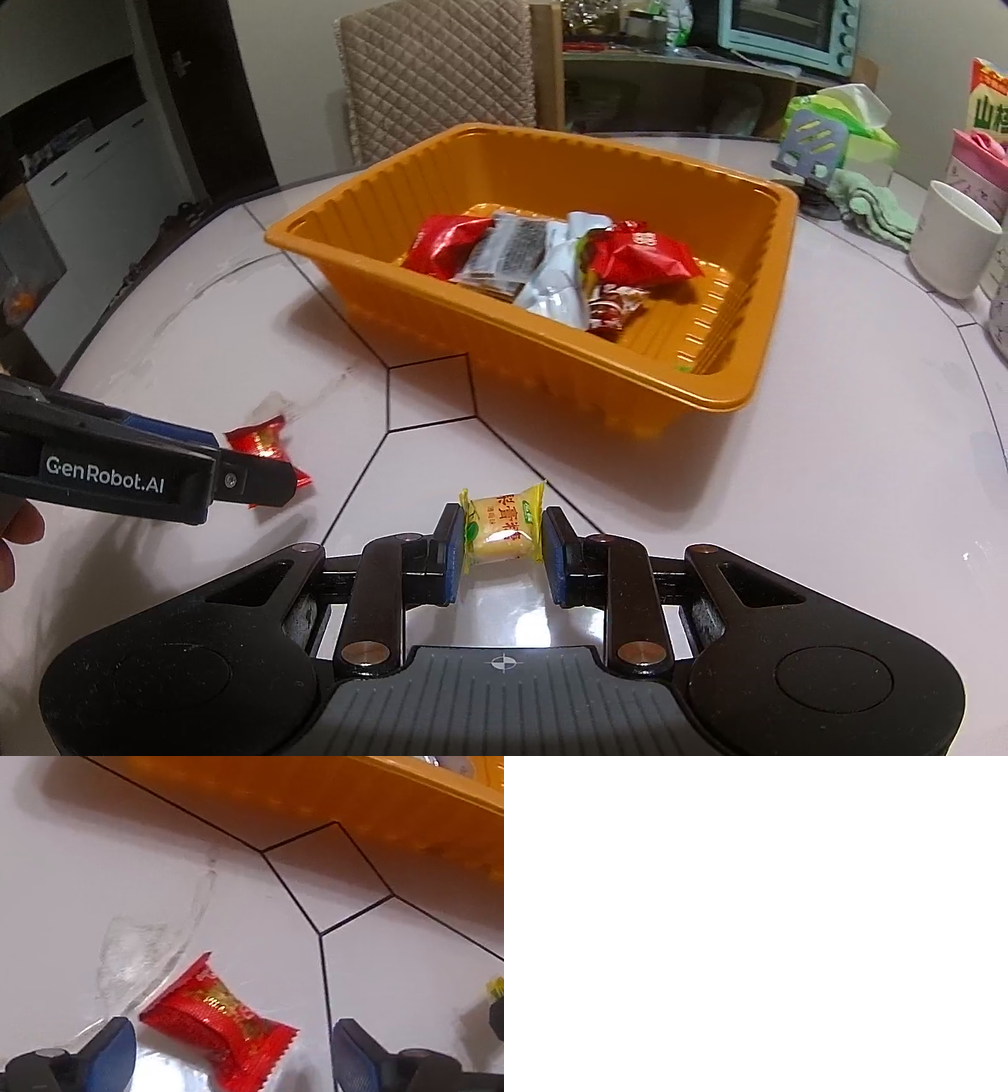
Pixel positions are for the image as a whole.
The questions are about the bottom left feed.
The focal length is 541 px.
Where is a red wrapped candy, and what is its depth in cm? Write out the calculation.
Position in the image: (218, 1044)
Edges: (170, 985), (273, 1071)
Apparent size = √((273 − 170)² + (1071 − 985)²) = 134 px
Actual size ≈ 4.5 cm
Distance from the camera = focal length × actual size ÷ apparent size = 541 × 4.5 ÷ 134 = 18.2 cm
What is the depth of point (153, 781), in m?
0.243
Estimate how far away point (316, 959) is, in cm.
21.3
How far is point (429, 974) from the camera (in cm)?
22.1
